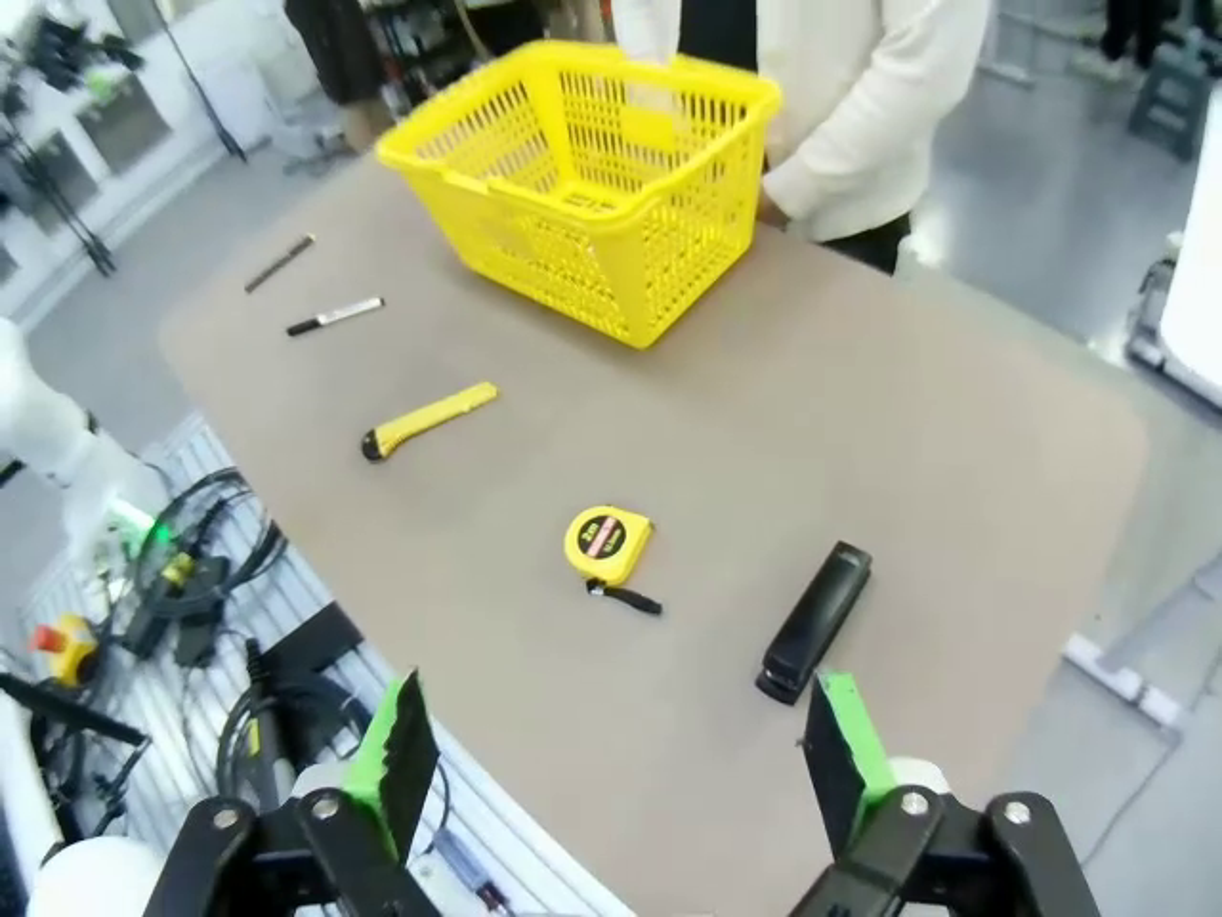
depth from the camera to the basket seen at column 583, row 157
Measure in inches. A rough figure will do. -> 31 inches.
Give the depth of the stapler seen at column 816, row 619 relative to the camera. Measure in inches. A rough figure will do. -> 18 inches.
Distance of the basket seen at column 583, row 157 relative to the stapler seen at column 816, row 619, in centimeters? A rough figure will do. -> 62 centimeters.
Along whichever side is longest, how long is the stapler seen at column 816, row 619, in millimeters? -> 121 millimeters.
